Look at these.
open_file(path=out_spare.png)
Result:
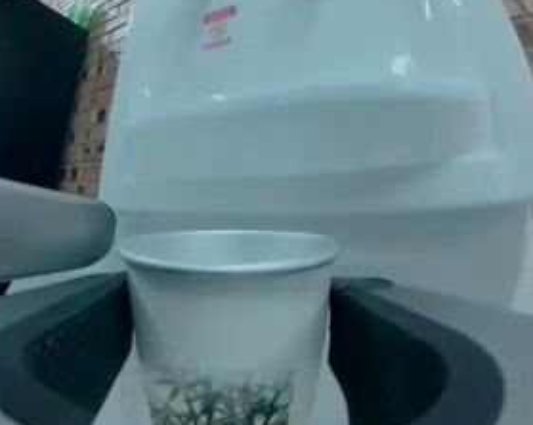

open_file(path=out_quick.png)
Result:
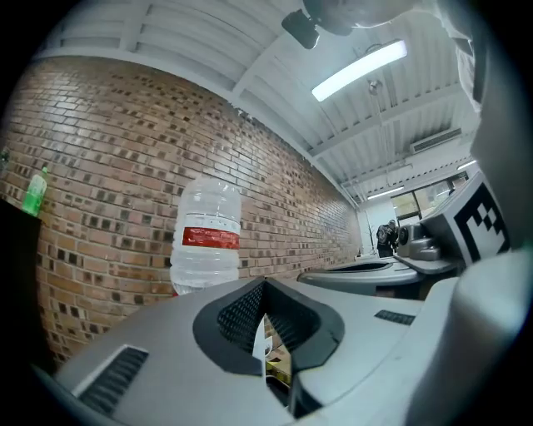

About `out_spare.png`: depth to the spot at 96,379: 7 centimeters
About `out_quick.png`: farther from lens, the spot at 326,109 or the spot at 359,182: the spot at 359,182
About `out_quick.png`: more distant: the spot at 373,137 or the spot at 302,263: the spot at 373,137
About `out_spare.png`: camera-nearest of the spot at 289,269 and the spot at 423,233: the spot at 289,269
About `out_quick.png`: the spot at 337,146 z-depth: 188 centimeters
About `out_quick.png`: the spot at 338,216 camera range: 224 centimeters
